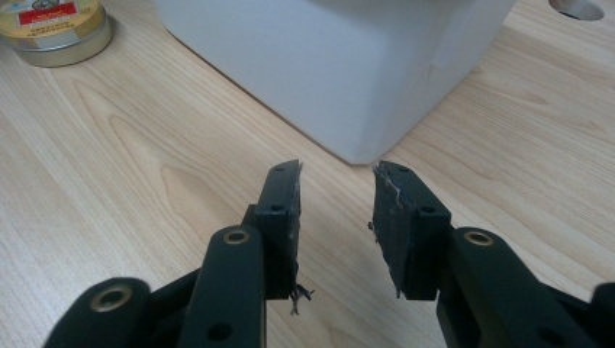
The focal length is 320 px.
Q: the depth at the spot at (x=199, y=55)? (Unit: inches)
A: 9.6 in.
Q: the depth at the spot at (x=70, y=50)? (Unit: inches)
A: 8.8 in.
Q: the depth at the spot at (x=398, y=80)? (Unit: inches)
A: 5.3 in.
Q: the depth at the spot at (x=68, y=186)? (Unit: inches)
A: 6.9 in.
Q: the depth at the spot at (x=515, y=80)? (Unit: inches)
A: 9.6 in.
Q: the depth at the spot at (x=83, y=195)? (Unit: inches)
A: 6.8 in.
